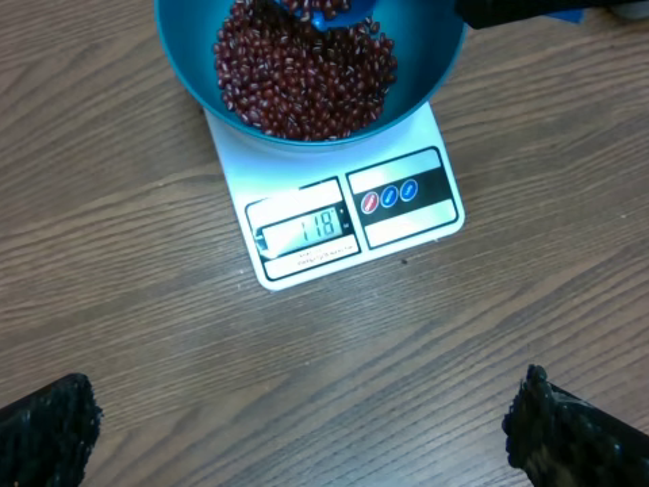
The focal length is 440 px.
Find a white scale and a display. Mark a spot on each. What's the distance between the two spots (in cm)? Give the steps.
White scale: pixel (340, 204), depth ≈ 30.4 cm
Display: pixel (313, 229), depth ≈ 30.3 cm
Difference in the image plane ≈ 2.5 cm
Depth difference = 30.4 - 30.3 = 0.1 cm
Distance = sqrt(difference in the image plane^2 + depth difference^2) = sqrt(2.5^2 + 0.1^2) = 2.5 cm
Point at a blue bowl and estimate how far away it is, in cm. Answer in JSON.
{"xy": [421, 22], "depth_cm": 27.9}
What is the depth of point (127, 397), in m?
0.307
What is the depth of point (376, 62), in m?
0.285
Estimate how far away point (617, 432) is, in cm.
6.9
